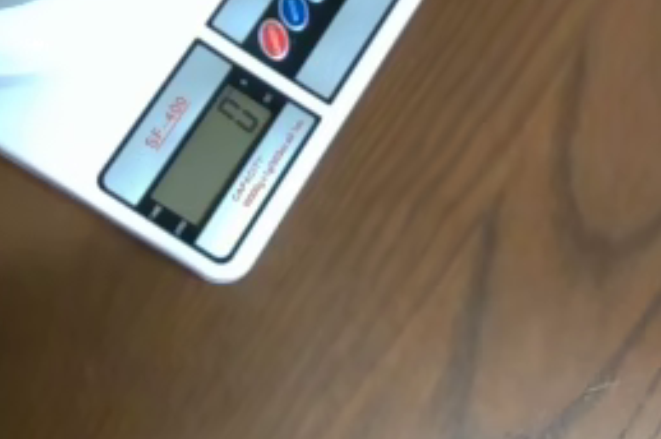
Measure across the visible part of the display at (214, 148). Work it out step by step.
Physical size ≈ 5.1 cm
Edge pixels: (174, 210), (249, 98)
Apparent size = √((249 − 174)² + (210 − 98)²) = 135 px
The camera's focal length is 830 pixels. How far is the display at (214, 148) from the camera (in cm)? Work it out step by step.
Distance from the camera = focal length × physical size / apparent size = 830 × 5.1 / 135 = 31.4 cm
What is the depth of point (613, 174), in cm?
33.1
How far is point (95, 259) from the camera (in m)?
0.307
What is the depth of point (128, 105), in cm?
30.0
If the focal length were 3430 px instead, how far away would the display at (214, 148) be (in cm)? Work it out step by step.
Distance from the camera = focal length × physical size / apparent size = 3430 × 5.1 / 135 = 129.6 cm
